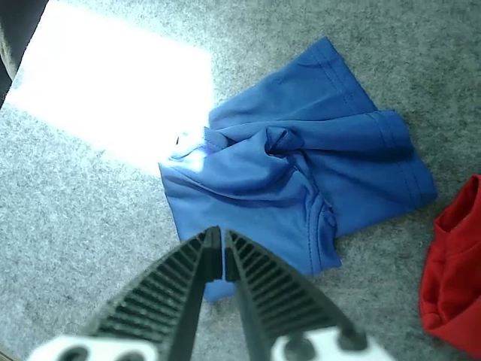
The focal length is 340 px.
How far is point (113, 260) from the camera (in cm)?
32.4
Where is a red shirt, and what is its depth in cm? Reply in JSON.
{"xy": [454, 278], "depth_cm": 24.2}
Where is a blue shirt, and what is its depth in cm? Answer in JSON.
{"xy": [301, 180], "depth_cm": 27.0}
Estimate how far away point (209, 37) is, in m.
0.326
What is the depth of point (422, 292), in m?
0.264
